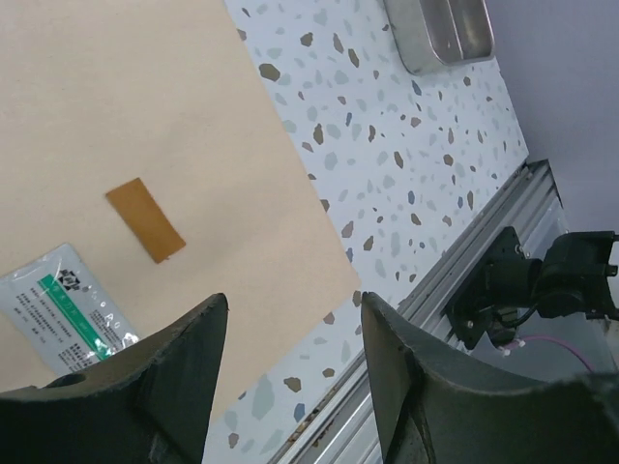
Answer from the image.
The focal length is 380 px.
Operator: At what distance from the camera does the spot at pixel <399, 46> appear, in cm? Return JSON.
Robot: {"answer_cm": 43.5}
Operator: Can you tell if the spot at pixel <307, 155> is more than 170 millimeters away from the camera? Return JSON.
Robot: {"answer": true}
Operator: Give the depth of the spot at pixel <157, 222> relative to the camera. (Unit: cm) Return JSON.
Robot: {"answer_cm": 26.0}
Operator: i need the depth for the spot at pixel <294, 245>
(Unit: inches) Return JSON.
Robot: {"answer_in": 13.0}
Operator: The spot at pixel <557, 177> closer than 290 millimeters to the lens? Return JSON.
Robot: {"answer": false}
